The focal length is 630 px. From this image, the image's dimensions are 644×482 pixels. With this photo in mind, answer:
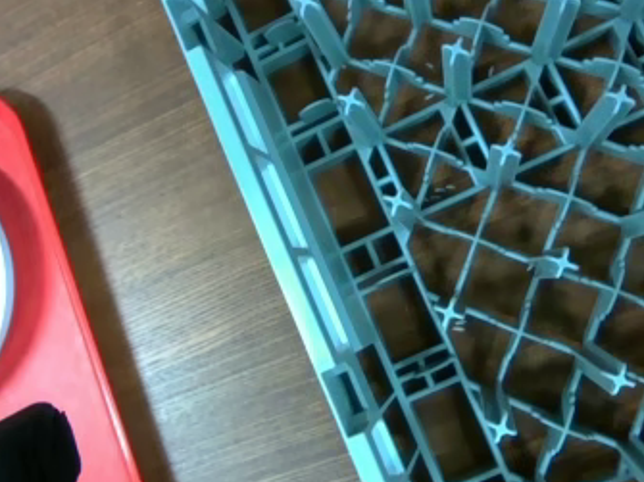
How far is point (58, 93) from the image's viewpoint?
0.425 m

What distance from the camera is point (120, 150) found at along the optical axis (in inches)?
16.21

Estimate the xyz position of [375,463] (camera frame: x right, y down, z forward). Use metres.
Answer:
(0.023, 0.092, 0.260)

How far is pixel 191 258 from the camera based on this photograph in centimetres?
39.6

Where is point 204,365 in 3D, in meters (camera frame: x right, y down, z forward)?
(-0.071, 0.076, 0.391)

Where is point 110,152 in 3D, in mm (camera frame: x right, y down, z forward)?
(-137, -58, 413)

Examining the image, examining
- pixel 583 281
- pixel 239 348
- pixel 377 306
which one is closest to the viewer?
pixel 583 281

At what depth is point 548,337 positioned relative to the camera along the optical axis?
0.330 meters

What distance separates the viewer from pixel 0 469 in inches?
3.20

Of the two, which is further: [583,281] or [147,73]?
[147,73]

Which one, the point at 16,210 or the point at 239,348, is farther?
the point at 16,210

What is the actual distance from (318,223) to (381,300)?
5.7 centimetres

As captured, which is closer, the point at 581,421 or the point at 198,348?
the point at 581,421

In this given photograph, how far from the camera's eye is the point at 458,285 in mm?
340

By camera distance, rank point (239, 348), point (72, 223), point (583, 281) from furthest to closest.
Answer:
point (72, 223)
point (239, 348)
point (583, 281)

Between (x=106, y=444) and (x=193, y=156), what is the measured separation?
0.614ft

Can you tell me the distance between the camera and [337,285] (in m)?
0.328

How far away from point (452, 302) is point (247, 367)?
0.132m

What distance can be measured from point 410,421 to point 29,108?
0.322 metres

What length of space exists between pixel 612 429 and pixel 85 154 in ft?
1.175

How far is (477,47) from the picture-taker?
0.338 m

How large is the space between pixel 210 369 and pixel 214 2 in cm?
22.2

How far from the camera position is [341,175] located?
36.6 cm
